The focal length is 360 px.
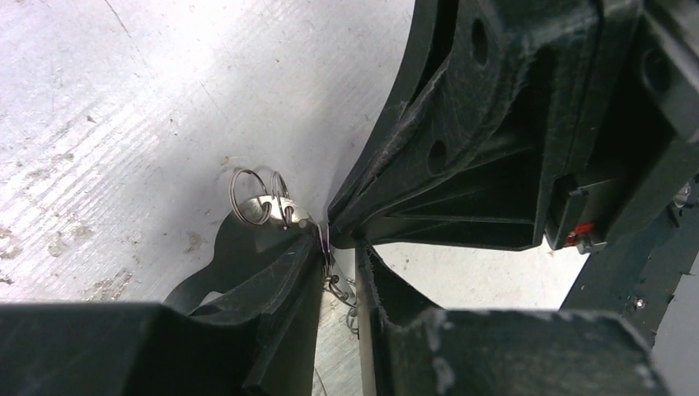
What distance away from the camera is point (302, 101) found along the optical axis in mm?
154

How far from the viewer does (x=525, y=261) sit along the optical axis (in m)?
0.229

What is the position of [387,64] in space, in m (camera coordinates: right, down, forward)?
(0.020, -0.067, 0.173)

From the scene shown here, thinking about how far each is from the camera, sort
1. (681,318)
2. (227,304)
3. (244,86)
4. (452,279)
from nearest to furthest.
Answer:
(227,304) → (244,86) → (452,279) → (681,318)

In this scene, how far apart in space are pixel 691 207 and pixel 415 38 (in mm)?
388

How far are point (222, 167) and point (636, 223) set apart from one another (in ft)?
0.451

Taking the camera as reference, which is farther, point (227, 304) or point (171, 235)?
point (171, 235)

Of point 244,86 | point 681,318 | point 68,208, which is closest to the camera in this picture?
point 68,208

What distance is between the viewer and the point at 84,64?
0.118 m

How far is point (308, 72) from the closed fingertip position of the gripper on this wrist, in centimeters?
7.4

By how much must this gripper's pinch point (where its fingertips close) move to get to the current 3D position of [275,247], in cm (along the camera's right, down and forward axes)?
(-2.6, 0.2, 0.3)

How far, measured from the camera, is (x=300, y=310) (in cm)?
8.2

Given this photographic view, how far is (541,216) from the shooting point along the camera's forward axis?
0.103m

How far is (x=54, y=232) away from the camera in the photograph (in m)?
0.117

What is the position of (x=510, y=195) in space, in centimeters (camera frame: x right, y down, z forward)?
(5.3, -0.2, 11.5)

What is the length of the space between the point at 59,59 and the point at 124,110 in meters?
0.023

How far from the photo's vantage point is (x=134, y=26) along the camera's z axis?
124 mm

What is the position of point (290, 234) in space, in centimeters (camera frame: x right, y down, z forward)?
(-2.5, 1.4, 15.5)

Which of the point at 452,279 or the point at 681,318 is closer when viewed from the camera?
the point at 452,279

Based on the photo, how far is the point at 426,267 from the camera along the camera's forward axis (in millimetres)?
191

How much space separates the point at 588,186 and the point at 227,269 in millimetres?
125

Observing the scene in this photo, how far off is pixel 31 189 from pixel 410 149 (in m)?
0.121

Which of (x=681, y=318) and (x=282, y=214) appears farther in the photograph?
(x=681, y=318)

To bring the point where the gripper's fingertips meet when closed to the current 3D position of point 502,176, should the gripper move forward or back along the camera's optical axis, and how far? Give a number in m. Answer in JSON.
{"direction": "back", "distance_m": 0.037}

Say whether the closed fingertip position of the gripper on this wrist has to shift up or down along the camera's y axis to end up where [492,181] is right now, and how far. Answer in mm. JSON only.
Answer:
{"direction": "up", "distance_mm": 23}

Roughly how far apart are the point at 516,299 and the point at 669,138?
18.5cm

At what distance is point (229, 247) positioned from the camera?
143 mm
